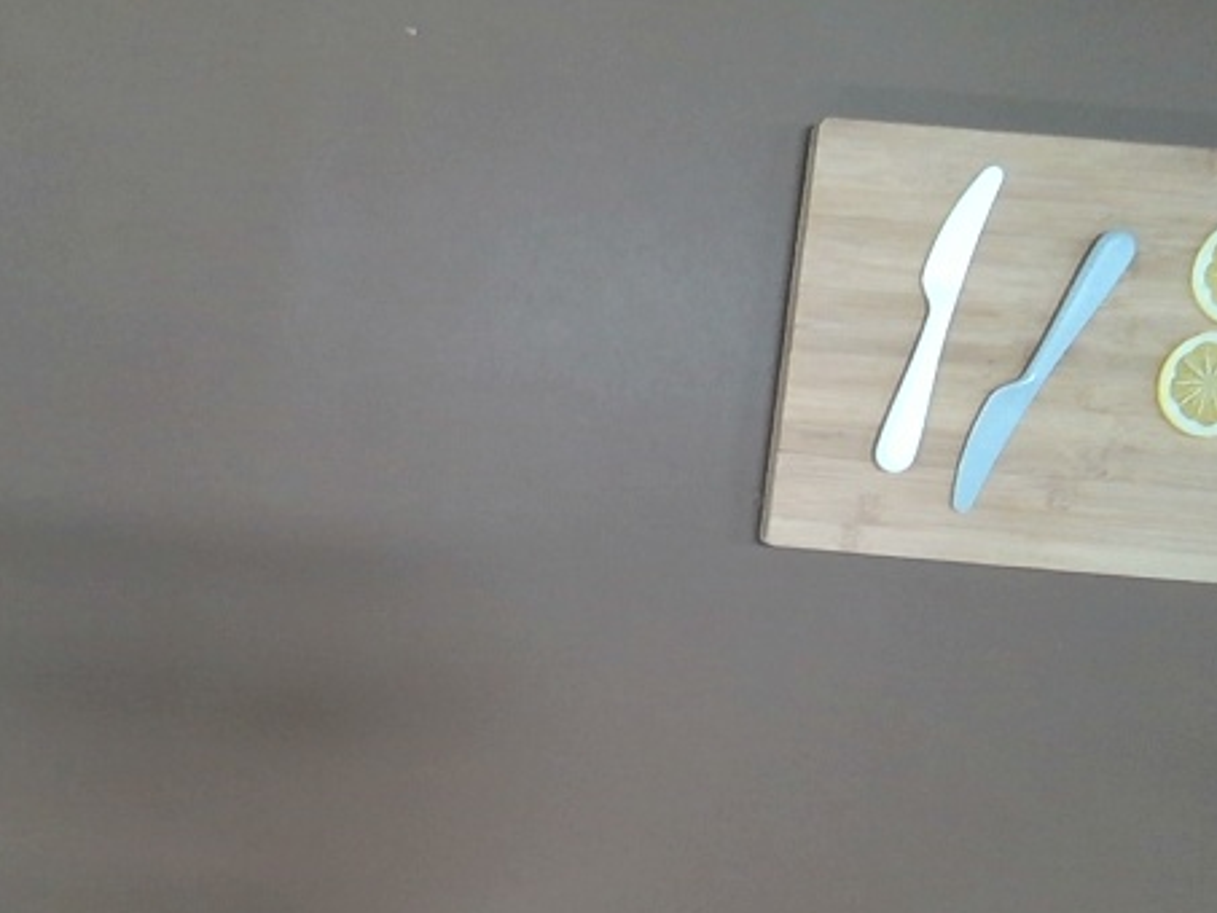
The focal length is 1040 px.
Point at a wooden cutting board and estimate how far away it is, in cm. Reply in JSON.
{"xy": [1100, 490], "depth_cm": 59.9}
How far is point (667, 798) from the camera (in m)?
0.65
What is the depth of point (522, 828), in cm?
65.3
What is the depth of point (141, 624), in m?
0.63
